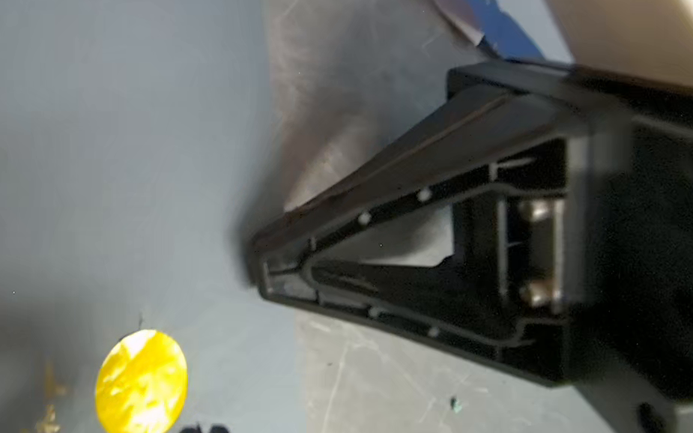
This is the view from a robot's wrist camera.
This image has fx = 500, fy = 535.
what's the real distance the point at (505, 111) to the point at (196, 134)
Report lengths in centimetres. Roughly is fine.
8 cm.
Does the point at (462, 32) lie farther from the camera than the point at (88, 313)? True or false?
True.
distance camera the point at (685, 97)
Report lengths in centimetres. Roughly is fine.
13 cm.
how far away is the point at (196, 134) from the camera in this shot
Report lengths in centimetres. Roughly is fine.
13 cm.
